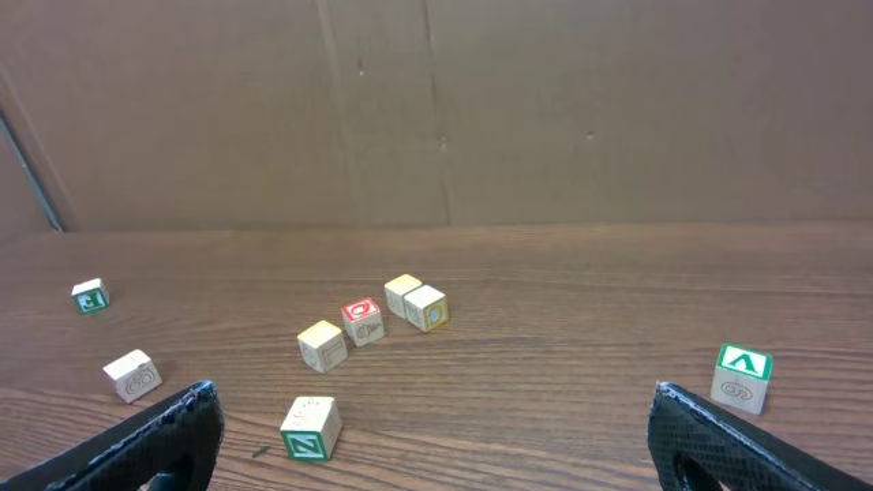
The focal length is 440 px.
forward gap from the jaw tips along the gripper's axis to the green-marked block ... 15 cm.
hand lateral shift for the green-marked block ... 8 cm to the left.
